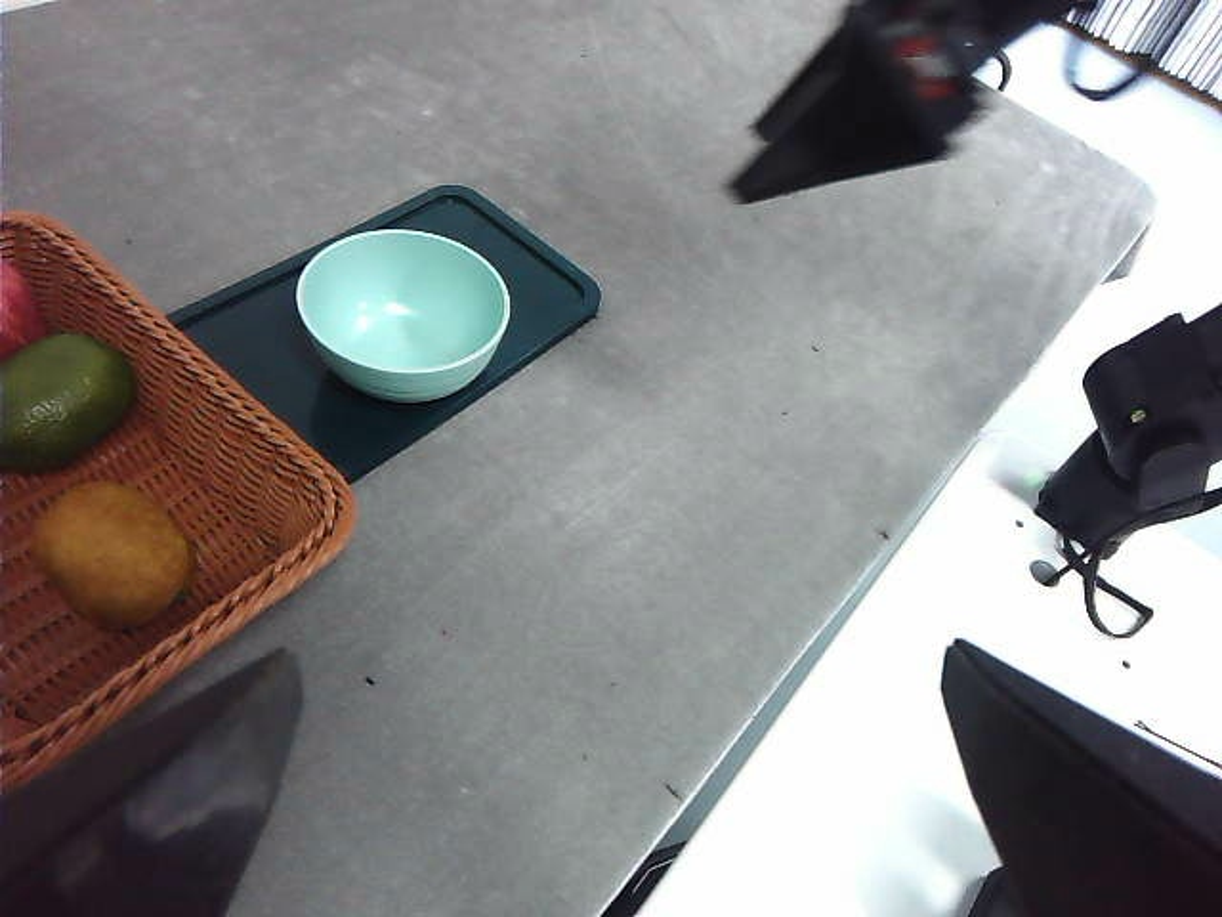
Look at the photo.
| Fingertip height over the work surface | 31.3 cm |
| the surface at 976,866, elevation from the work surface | 0.0 cm |
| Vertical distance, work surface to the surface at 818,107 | 24.1 cm |
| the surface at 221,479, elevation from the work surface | 2.3 cm |
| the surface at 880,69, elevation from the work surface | 26.6 cm |
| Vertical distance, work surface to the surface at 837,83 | 25.2 cm |
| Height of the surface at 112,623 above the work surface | 2.7 cm |
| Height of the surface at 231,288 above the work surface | 0.0 cm |
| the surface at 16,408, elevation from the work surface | 5.7 cm |
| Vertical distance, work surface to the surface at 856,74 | 25.9 cm |
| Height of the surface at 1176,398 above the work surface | 13.2 cm |
